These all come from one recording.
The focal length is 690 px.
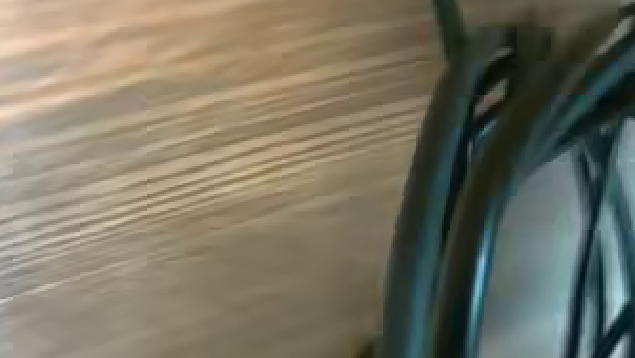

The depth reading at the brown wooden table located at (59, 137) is 13 cm.
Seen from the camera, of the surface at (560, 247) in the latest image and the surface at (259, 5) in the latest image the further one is the surface at (560, 247) in the latest image.
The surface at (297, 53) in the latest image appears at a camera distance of 14 cm.
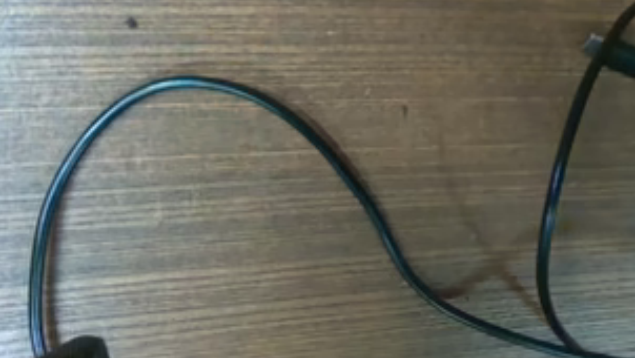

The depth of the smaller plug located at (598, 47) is 21 cm.
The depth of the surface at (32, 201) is 20 cm.
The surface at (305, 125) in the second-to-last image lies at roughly 14 cm from the camera.
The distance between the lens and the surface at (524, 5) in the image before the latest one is 15 cm.
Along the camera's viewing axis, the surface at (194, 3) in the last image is 19 cm out.
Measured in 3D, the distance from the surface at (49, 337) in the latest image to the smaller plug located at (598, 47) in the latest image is 19 cm.
